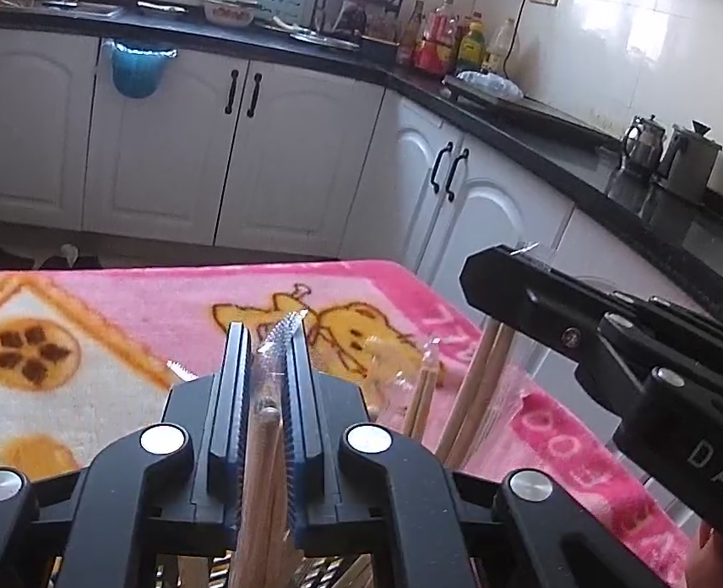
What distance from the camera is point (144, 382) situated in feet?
1.295

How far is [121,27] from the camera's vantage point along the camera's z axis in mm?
1092

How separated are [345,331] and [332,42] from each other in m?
1.312

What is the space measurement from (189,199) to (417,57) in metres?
0.909

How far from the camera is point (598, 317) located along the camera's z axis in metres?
0.131

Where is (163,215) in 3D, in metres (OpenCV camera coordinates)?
(-0.581, -0.225, 1.445)

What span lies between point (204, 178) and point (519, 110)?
88.2 cm

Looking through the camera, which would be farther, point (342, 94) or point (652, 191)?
point (342, 94)

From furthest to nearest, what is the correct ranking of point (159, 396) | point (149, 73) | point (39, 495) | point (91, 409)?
point (149, 73), point (159, 396), point (91, 409), point (39, 495)

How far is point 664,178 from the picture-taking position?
1.036 m

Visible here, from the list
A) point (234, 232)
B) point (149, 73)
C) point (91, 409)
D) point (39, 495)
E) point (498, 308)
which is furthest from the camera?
point (234, 232)

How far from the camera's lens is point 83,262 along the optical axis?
1369 millimetres

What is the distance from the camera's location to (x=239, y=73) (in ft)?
4.191

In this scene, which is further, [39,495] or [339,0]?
[339,0]

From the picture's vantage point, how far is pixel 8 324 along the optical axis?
0.382m

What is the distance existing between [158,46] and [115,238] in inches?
23.71

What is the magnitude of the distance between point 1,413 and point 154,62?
1060 millimetres

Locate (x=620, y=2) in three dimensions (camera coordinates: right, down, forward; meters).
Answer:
(0.835, -0.819, 1.261)

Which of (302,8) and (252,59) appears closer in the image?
(252,59)

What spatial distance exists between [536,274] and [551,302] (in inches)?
0.41

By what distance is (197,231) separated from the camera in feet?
4.961

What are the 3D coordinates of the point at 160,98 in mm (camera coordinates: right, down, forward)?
(-527, -517, 1238)

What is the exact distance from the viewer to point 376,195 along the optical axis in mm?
1499
